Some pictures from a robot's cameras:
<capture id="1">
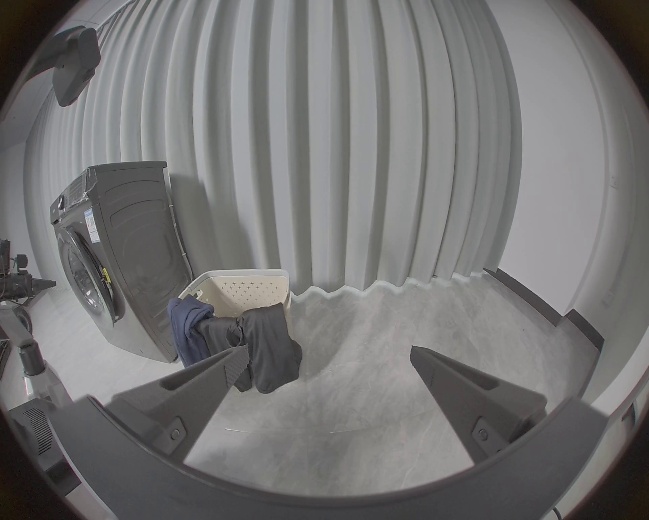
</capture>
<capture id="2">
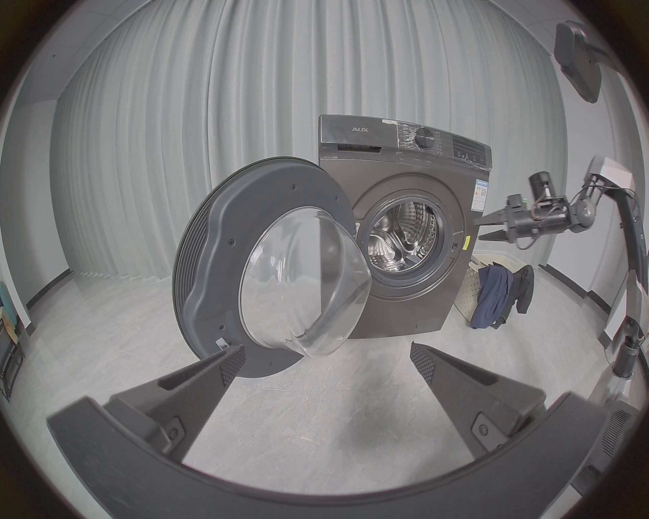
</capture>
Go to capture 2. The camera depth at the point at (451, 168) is 42.9 cm.
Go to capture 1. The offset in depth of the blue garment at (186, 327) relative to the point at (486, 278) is -77.6 cm.
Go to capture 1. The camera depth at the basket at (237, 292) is 68.7 cm.
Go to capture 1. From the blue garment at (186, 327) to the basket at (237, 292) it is 29.7 cm.
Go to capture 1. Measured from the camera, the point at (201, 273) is 93.1 cm away.
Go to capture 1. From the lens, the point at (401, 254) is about 101.3 cm away.
